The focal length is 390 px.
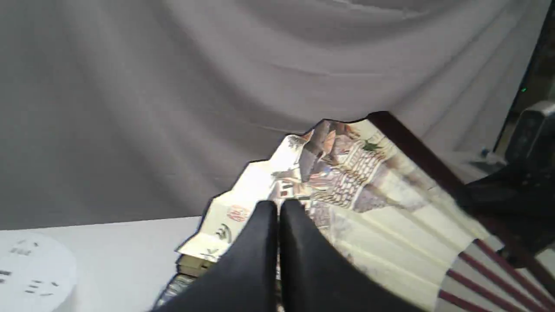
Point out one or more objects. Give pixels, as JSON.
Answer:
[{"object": "painted leaf", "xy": [346, 182]}]

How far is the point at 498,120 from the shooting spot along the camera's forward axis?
7.558 feet

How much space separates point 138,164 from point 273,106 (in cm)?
54.6

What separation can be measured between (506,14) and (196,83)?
168.2cm

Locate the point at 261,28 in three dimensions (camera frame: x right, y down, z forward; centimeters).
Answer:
(-4.3, -38.2, 142.3)

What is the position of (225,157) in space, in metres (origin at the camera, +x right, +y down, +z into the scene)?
(-0.187, 0.096, 1.525)

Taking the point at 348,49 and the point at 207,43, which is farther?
the point at 348,49

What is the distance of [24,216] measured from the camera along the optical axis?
119.7 centimetres

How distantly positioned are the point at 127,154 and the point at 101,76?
0.270m

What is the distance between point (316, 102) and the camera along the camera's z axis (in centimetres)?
162.4

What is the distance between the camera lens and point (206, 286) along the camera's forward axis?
0.228 feet

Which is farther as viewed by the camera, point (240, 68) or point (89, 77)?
point (240, 68)

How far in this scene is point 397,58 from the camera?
5.791 ft

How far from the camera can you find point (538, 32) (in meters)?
2.234

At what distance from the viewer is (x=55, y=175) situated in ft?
3.963

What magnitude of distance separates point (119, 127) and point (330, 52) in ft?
2.781

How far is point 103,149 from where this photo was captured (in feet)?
4.139

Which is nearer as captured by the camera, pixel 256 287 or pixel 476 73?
pixel 256 287
